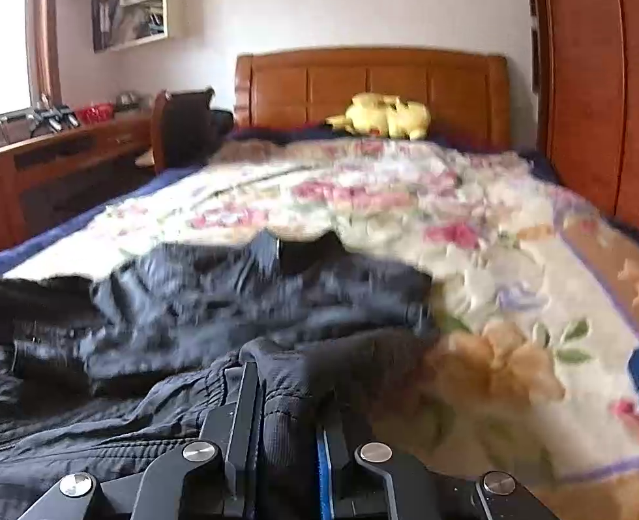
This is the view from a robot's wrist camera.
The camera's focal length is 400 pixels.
Taking depth into account, what's the distance between the point at [497, 436] and the point at [104, 185]? A rough figure will do.

204 centimetres.

Taking depth into account, what's the distance between the point at [289, 162] and the point at [571, 412]? A rough figure will do.

143 centimetres.

Taking depth into account, what's the distance between the point at [461, 252] and the point at [8, 263]? A rough figure will do.

94 centimetres.

The point at [104, 185] vs the point at [8, 263], which is nearer the lens?

The point at [8, 263].

